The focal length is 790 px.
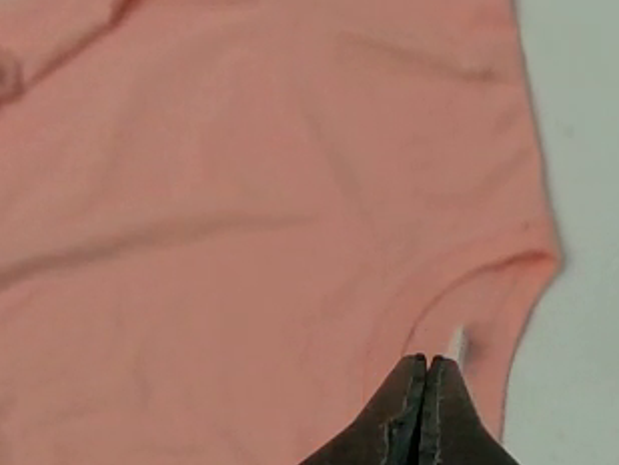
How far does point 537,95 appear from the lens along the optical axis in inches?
19.99

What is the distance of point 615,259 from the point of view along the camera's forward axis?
47.2 cm

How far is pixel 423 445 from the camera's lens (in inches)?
3.81

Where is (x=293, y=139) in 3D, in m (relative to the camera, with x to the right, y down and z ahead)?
(-0.009, -0.059, 0.518)

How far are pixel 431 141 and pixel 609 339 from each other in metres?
0.169

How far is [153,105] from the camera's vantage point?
535mm

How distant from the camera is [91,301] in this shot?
1.658 ft

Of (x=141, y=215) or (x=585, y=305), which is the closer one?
(x=585, y=305)

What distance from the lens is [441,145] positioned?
0.506 meters

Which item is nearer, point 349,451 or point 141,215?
point 349,451

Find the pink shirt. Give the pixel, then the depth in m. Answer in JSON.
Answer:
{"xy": [163, 283], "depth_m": 0.503}

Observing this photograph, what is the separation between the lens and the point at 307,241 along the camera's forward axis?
0.499 m

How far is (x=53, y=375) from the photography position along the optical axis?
1.627 feet

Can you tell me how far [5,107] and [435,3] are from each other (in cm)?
28.6

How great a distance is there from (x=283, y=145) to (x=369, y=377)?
158 millimetres

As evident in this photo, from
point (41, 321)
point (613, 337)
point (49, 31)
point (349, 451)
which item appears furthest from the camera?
point (49, 31)

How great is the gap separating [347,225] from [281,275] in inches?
2.01

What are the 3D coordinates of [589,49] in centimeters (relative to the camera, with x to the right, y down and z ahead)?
(18.7, -12.4, 51.2)
